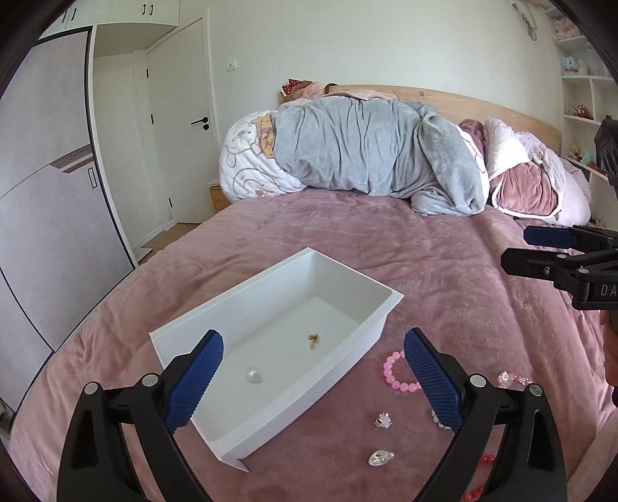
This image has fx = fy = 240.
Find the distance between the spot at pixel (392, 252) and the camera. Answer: The range from the camera to the spot at pixel (392, 252) is 55.6 cm.
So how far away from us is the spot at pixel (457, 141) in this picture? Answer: The distance from the camera to the spot at pixel (457, 141) is 59.9 cm.
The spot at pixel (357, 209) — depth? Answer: Relative to the camera, the spot at pixel (357, 209) sits at a depth of 79.8 cm.
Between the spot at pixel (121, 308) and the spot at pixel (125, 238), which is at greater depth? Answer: Of the spot at pixel (121, 308) and the spot at pixel (125, 238), the one sitting further away is the spot at pixel (125, 238).
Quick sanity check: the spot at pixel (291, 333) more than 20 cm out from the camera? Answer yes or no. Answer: yes
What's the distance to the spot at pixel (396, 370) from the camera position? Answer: The spot at pixel (396, 370) is at a depth of 30.0 cm.
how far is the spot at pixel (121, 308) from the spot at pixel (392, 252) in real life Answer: From the spot at pixel (392, 252) to the spot at pixel (121, 308) it is 63.2 cm.
